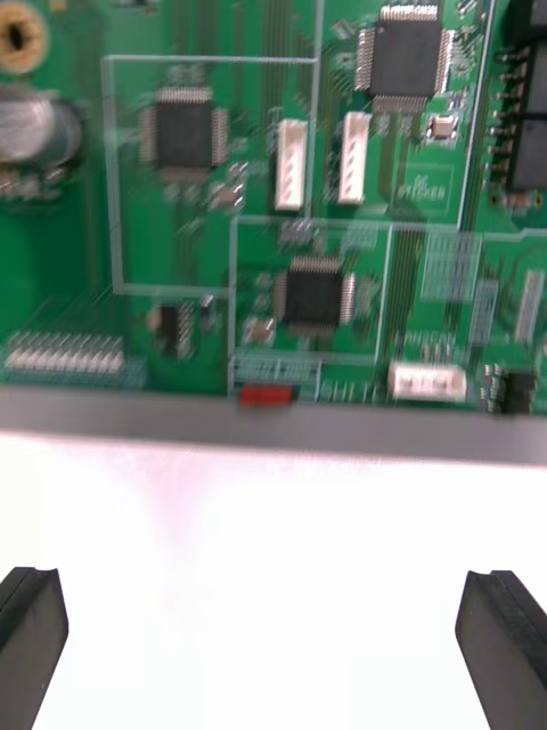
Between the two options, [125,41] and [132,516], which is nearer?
[125,41]

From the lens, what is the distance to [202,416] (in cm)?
8.6

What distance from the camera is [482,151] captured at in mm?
70

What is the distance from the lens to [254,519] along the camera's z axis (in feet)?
0.442

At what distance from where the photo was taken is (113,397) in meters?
0.087

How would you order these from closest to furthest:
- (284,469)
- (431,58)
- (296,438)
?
(431,58)
(296,438)
(284,469)

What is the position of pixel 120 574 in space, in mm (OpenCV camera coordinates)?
(-48, 68, 146)

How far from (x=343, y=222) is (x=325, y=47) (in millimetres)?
26

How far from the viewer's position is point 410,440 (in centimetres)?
8.5

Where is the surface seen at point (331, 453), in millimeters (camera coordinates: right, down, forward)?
(12, 17, 87)

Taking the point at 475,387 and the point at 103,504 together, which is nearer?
the point at 475,387

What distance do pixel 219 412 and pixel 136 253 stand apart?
33mm

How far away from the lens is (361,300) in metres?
0.078

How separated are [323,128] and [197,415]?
2.14 inches

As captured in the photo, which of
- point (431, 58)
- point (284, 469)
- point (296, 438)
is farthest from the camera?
point (284, 469)

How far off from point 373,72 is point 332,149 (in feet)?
0.040

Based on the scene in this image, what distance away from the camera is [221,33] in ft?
0.221

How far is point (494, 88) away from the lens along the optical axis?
67mm

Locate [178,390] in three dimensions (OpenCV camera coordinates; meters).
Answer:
(-0.017, 0.005, 0.085)

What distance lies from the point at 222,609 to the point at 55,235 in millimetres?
128

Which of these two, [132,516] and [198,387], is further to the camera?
[132,516]

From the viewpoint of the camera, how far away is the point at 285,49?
6.7 cm
